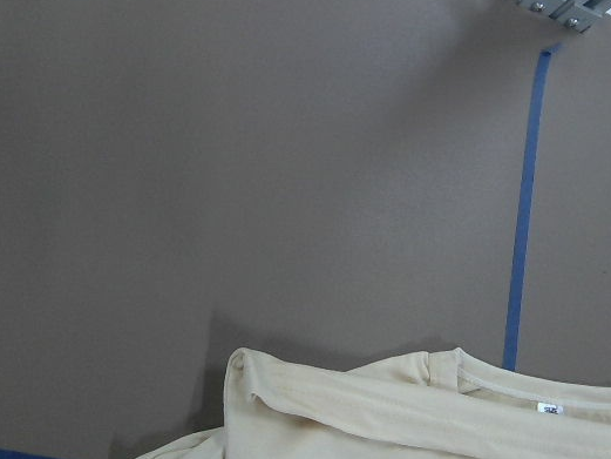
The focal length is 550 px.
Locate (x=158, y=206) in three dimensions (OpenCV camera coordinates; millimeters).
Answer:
(-83, -13, 311)

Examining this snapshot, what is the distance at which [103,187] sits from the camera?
30.4 centimetres

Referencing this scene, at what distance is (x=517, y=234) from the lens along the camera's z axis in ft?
1.239

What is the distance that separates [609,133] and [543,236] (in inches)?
4.40

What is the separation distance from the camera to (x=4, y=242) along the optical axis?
0.930 feet

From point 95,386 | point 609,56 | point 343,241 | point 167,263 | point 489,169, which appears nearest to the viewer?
point 95,386

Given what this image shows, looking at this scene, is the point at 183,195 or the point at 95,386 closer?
the point at 95,386

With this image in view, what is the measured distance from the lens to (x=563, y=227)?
390 millimetres

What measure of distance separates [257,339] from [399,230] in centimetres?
11.5

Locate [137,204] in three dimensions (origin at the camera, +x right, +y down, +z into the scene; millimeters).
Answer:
(-94, -14, 307)

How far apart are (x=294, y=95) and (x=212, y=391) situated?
18.7cm

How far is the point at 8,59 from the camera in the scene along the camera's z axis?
30.3cm

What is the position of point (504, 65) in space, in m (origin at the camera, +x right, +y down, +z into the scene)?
(0.148, -0.122, 0.405)

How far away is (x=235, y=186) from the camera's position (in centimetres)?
32.6

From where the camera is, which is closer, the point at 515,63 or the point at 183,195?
the point at 183,195

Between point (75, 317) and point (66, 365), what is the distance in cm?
2.5

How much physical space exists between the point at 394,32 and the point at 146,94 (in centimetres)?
17.7

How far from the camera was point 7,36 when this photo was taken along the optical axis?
306mm

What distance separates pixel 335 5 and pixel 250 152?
0.124 m

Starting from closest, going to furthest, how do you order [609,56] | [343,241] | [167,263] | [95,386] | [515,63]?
[95,386]
[167,263]
[343,241]
[515,63]
[609,56]

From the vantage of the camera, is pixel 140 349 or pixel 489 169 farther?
pixel 489 169

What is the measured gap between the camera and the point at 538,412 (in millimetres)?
346

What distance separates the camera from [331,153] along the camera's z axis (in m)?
0.349
